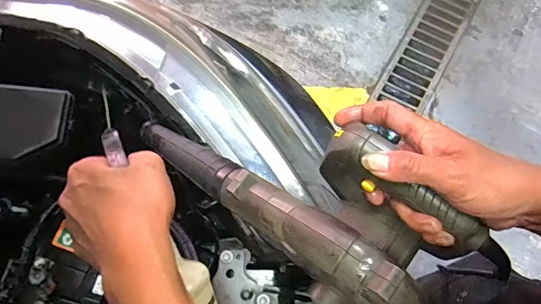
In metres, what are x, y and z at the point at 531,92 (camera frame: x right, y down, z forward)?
(1.116, -0.255, 1.732)

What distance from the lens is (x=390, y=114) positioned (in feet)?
1.125

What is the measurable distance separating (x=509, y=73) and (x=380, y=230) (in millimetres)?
1739

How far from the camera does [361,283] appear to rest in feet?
1.081

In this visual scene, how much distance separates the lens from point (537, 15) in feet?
6.173

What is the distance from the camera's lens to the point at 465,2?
1949 millimetres

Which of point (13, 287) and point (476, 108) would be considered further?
point (476, 108)

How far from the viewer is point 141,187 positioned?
1.020 feet

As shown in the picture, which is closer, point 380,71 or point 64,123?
point 64,123

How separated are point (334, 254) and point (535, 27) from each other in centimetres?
201.3

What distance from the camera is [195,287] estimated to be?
35.4 centimetres

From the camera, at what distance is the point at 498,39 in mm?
1850

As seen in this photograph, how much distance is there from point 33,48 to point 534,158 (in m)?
1.716

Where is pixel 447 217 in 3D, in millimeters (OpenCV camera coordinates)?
(139, 52, 319)

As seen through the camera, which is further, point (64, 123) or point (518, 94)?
point (518, 94)

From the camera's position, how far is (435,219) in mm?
315

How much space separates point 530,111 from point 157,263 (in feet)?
6.106

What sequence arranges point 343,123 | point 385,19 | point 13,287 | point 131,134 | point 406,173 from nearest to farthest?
point 406,173
point 343,123
point 13,287
point 131,134
point 385,19

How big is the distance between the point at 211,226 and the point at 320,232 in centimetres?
33.5

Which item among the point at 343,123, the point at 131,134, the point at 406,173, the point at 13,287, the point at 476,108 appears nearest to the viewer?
the point at 406,173

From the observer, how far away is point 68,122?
2.000 ft

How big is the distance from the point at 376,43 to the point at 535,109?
723mm

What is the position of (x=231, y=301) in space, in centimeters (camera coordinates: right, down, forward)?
(-5.5, 20.9, 57.7)
